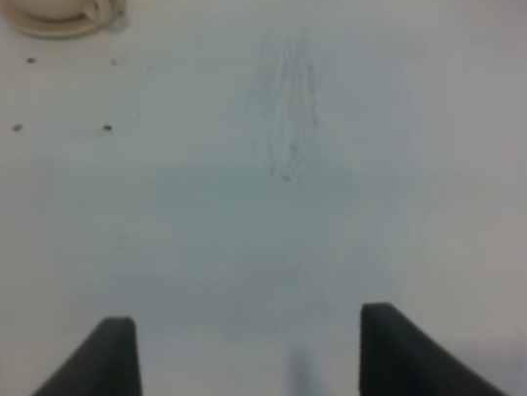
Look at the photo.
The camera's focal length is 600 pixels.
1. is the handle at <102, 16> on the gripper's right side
no
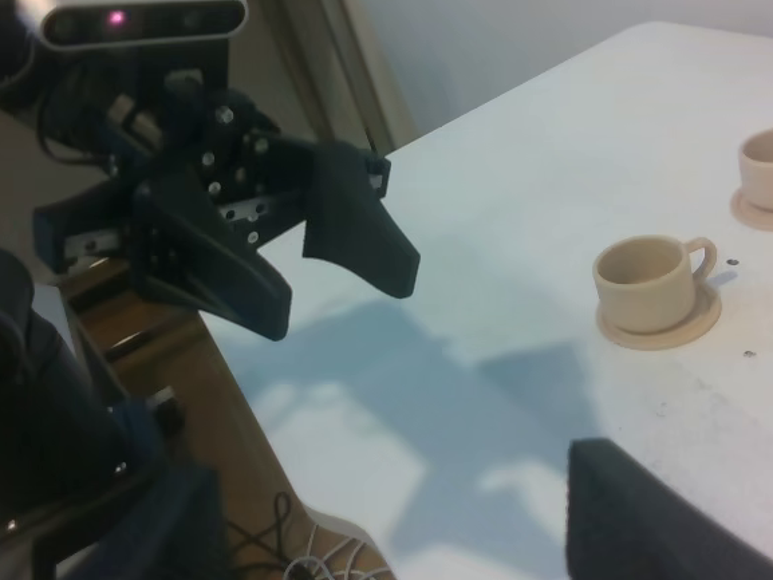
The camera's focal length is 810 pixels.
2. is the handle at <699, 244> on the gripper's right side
yes
